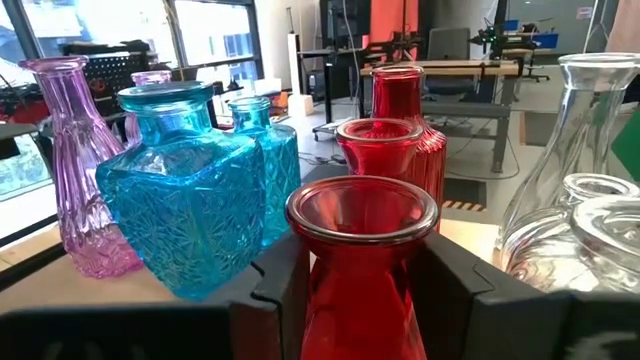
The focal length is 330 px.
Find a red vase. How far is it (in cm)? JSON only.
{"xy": [361, 264], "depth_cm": 8.4}
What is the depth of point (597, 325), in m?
0.037
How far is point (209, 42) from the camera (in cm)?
416.8
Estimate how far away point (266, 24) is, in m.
4.780
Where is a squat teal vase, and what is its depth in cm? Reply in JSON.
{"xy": [185, 201], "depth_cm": 15.5}
